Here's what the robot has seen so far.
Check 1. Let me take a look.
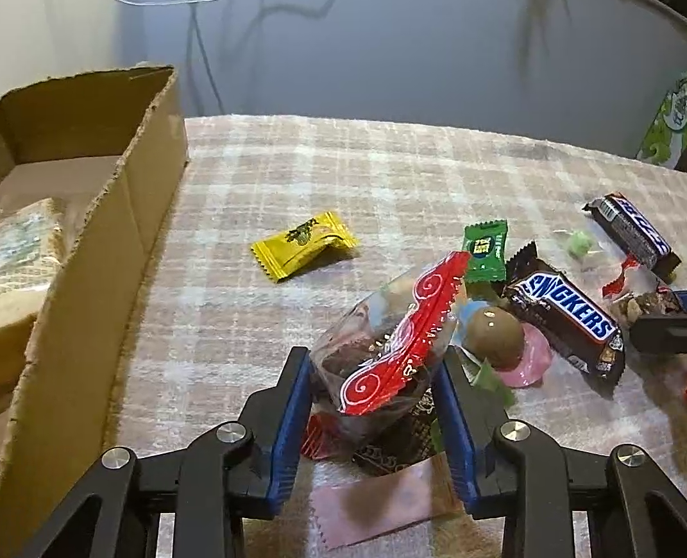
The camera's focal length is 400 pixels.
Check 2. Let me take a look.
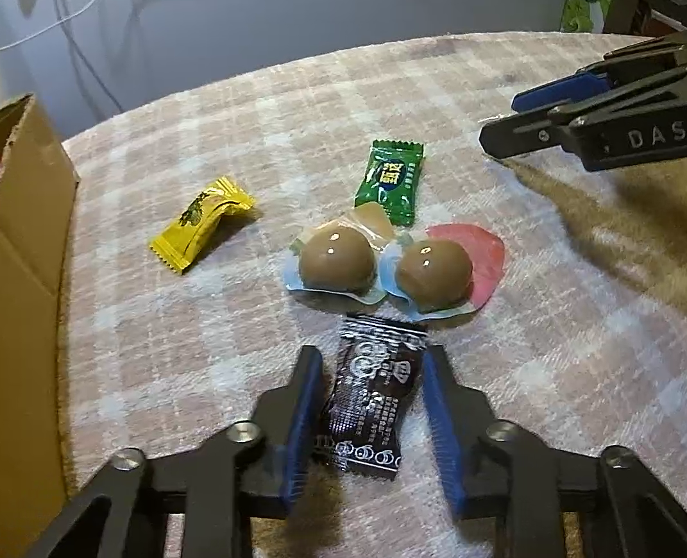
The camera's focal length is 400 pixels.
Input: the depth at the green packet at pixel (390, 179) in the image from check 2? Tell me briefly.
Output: Around 16.6 cm.
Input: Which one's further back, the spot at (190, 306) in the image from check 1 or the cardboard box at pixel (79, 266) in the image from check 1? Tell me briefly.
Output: The farther one is the spot at (190, 306) in the image from check 1.
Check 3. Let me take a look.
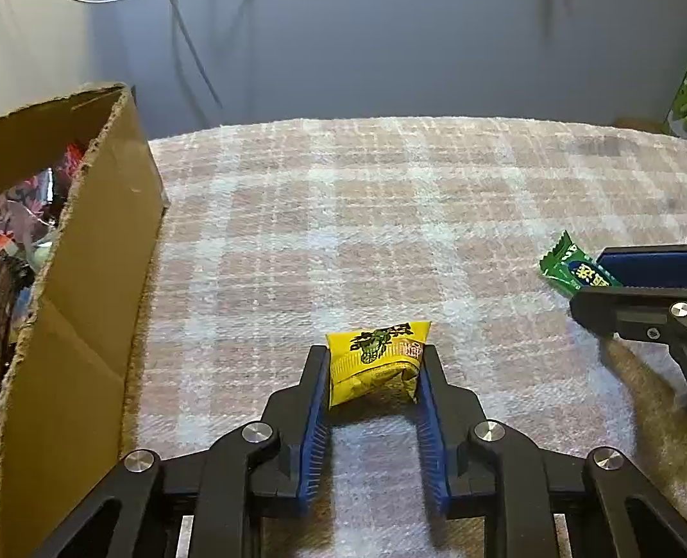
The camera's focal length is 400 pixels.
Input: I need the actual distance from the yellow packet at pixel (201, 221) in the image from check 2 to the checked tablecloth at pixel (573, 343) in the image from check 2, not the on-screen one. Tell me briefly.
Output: My estimate is 15.3 cm.
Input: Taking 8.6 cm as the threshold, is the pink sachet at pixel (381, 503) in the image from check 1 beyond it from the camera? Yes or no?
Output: yes
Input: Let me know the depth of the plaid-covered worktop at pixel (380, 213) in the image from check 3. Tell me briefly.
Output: Maybe 16.9 cm.
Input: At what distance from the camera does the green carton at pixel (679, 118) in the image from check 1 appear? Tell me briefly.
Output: It's 60.2 cm away.
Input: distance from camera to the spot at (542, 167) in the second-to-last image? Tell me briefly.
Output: It's roughly 17.6 cm from the lens.
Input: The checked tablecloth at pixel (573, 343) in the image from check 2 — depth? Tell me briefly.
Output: I'd estimate 12.5 cm.
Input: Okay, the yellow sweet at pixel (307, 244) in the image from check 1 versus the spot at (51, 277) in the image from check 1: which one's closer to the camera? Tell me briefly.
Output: The nearer one is the spot at (51, 277) in the image from check 1.
